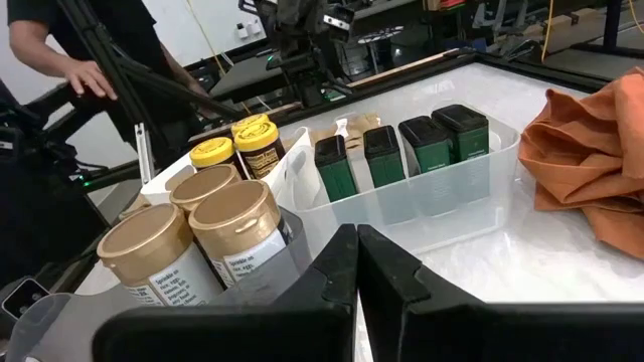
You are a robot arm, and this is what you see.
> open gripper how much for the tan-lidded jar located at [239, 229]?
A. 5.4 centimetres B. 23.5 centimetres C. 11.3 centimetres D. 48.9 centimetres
A.
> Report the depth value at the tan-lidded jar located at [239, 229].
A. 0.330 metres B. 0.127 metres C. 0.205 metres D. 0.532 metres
C.
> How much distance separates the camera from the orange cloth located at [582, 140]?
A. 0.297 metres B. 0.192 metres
A.
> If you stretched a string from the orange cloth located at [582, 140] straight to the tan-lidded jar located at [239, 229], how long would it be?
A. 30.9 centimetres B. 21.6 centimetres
A.
